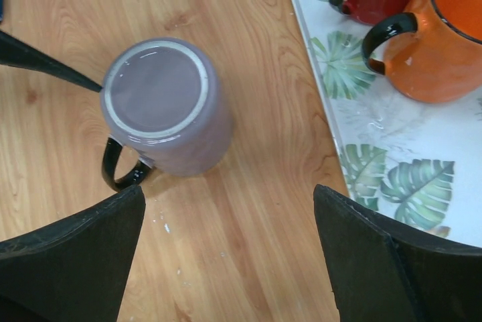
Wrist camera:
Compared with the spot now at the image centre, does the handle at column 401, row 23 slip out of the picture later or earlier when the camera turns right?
later
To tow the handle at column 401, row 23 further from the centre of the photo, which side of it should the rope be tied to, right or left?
right
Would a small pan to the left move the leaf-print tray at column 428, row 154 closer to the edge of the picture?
yes
